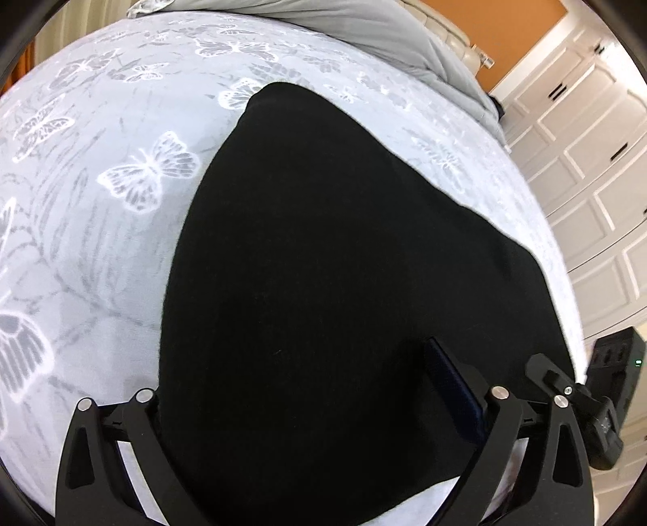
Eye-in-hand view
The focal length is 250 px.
the spot at pixel [154, 377] depth	8.6cm.
the spot at pixel [516, 196] observed depth	50.7cm.
the spot at pixel [472, 202] depth value	30.0cm.
depth excess of the spot at pixel [504, 289] over the spot at pixel [158, 403]	11.7cm.
